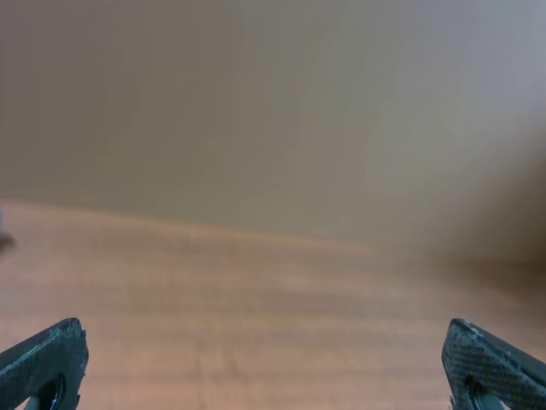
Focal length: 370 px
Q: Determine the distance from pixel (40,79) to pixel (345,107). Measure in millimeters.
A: Approximately 455 mm
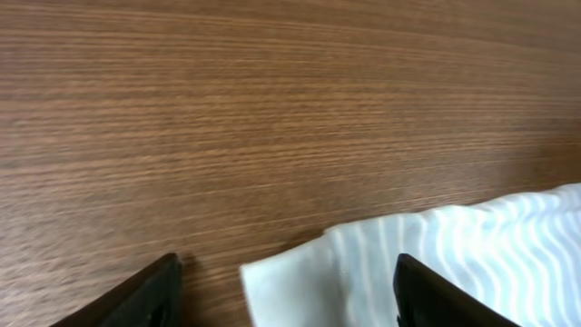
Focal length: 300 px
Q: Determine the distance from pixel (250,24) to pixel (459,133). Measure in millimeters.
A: Approximately 127 mm
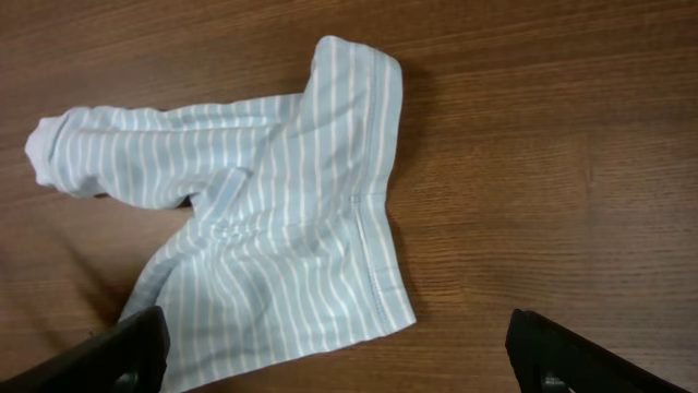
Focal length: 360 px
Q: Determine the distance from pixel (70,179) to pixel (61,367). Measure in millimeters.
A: Approximately 264 mm
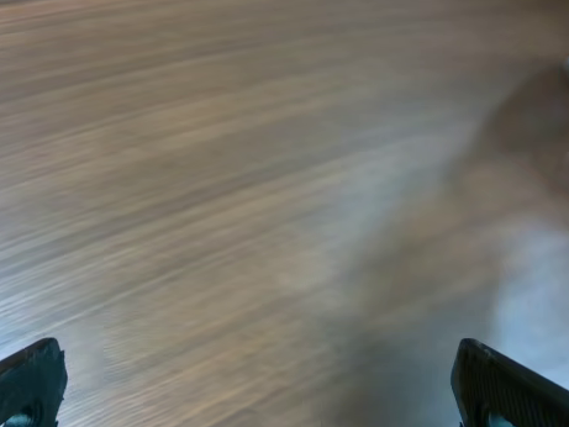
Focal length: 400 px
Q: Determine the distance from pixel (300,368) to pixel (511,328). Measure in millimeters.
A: Approximately 193 mm
